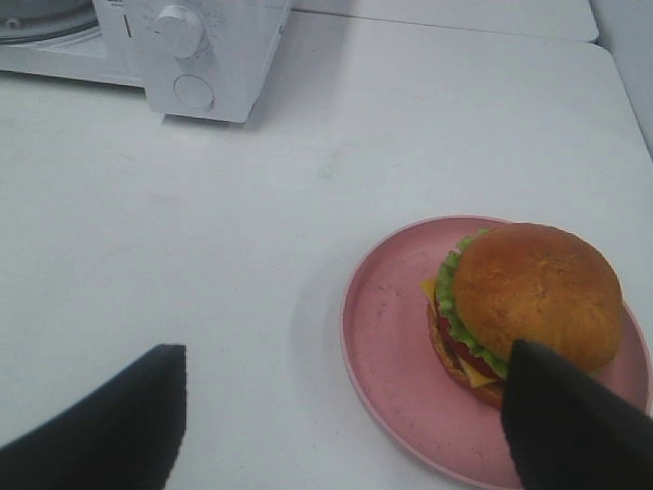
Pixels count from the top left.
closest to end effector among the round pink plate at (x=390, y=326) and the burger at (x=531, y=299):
the burger
